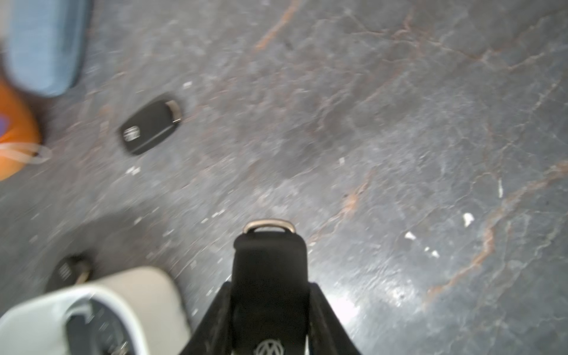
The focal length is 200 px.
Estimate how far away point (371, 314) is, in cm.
18.4
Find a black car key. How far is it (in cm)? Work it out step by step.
Pixel: (152, 123)
Edge pixels: (124, 144), (178, 106)
Size in pixels = sqrt((178 - 124)^2 + (144 - 106)^2) = 66 px
True size ≈ 6.6 cm
Distance = focal length * true size / size in pixels = 200 * 6.6 / 66 = 20.0 cm
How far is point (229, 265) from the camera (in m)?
0.207
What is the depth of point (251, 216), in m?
0.203
